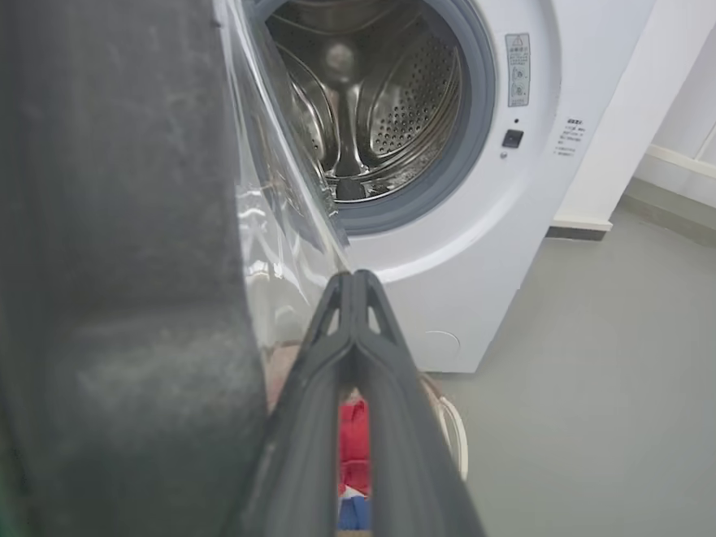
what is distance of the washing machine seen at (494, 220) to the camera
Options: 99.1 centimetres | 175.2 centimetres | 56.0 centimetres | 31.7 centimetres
56.0 centimetres

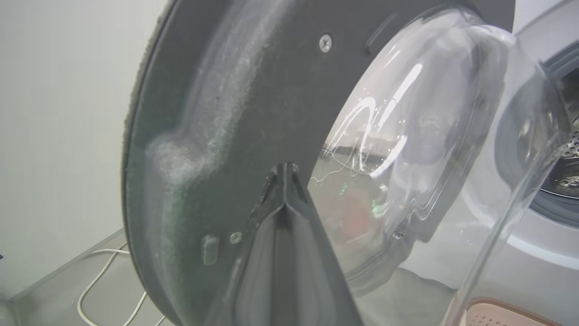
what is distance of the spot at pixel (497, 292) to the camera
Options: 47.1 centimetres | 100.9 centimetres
47.1 centimetres

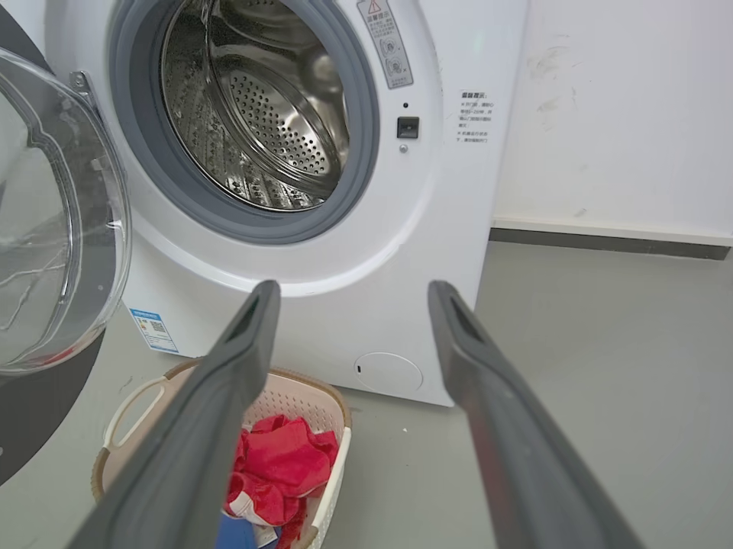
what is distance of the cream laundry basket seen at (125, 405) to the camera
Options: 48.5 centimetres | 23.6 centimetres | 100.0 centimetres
48.5 centimetres

